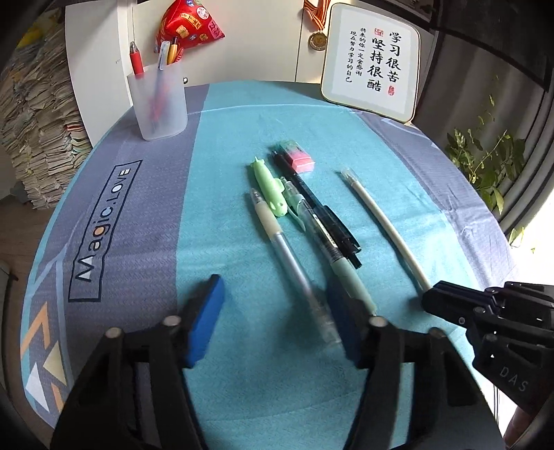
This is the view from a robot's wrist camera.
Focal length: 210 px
Question: Is the camera closer to point (434, 335) than to point (284, 268)? (Y/N)
Answer: Y

Question: Find the depth of point (255, 107). Answer in centimeters. Roughly is fine.
Answer: 29 cm

Question: Along the viewing direction, how far away is point (403, 173)? Answer in centimeters. Roughly is fine.
Answer: 22 cm

Question: Which of point (161, 271) and point (158, 125) is at the greater distance from the camera?
Answer: Point (158, 125)

Question: How far are point (403, 173) and point (284, 268) from each other? Answer in centimeters. Roughly is fine.
Answer: 19 cm

Question: How far is point (357, 268) from where the picture was taken? Answer in centimeters. Roughly is fine.
Answer: 13 cm

